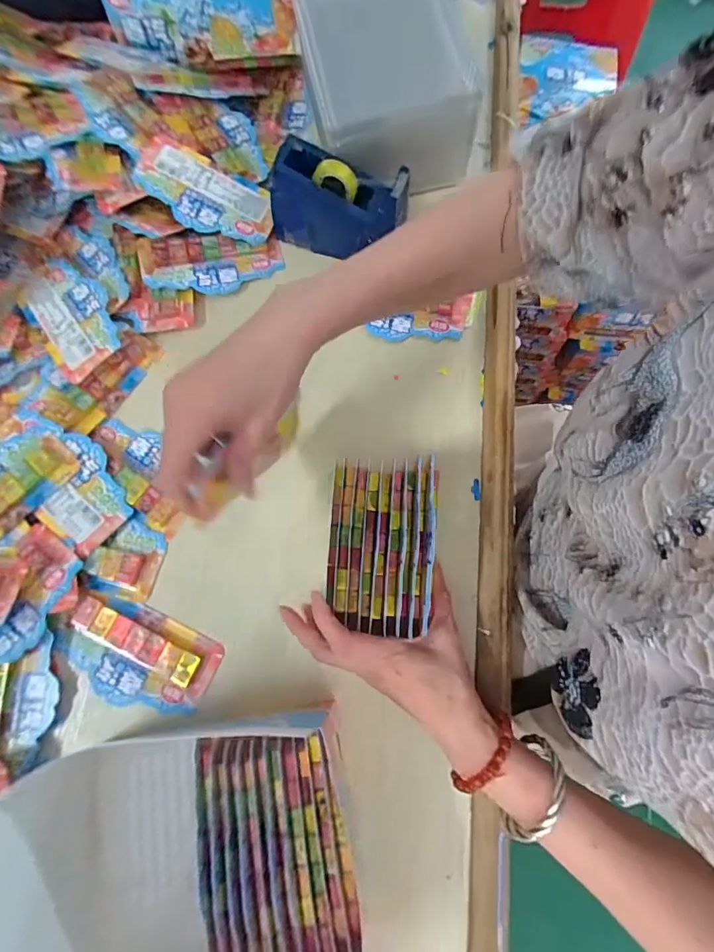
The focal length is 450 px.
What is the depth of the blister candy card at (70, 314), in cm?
45.6
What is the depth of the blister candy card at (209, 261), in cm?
47.4
